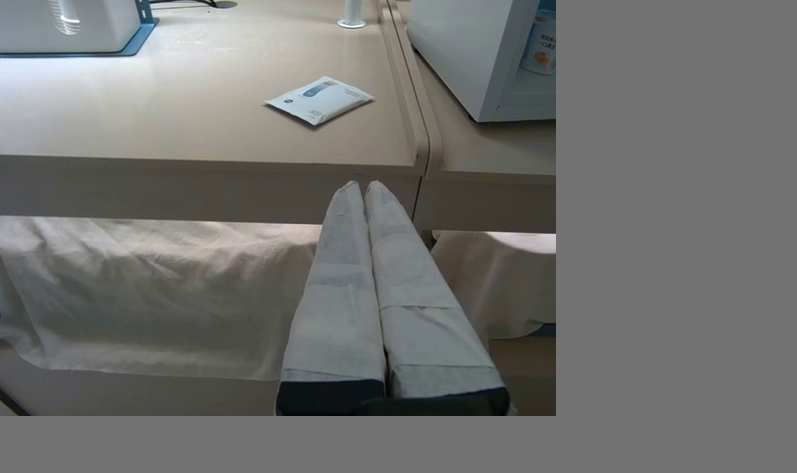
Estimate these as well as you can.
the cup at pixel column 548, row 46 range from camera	48.6 cm.
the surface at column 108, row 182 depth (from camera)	52.7 cm.
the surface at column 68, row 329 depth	88.9 cm.
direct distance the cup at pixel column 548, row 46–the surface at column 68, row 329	96.1 cm.
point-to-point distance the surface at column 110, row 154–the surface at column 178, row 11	54.9 cm.
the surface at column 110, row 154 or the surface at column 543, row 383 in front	The surface at column 110, row 154.
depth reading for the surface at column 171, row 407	95.4 cm.
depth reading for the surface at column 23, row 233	88.3 cm.
